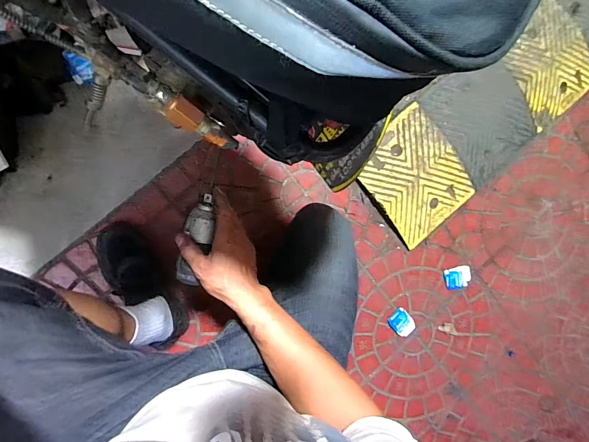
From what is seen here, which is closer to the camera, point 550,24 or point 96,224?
point 96,224

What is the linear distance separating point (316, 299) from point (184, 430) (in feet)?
0.896

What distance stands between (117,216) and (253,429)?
575mm

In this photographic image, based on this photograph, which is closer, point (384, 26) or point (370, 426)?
point (384, 26)

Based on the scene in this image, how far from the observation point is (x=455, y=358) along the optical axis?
1008mm

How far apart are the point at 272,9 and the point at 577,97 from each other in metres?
1.187

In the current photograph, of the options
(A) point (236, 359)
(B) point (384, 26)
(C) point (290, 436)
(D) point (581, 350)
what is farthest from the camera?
(D) point (581, 350)

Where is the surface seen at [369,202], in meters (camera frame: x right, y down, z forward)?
(0.192, -0.046, 0.884)

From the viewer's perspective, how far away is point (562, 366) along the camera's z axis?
3.708 ft

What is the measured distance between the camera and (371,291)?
0.915 m

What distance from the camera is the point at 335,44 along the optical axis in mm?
148

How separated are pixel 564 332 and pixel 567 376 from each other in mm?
169

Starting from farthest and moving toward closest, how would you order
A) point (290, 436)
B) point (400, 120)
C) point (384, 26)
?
point (400, 120) → point (290, 436) → point (384, 26)

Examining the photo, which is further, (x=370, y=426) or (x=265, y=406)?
(x=370, y=426)

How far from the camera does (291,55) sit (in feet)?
0.516

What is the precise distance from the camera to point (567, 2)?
0.947m

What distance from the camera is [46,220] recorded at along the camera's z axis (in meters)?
0.720

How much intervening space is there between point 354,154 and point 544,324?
3.477 ft

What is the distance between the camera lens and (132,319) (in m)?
0.599

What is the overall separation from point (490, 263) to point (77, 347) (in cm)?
101.5

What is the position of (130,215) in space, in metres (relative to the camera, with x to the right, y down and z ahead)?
(-0.356, -0.012, 0.745)

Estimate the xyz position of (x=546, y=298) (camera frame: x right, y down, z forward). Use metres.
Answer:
(0.775, 0.239, 1.067)

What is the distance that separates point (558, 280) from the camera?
1.064m
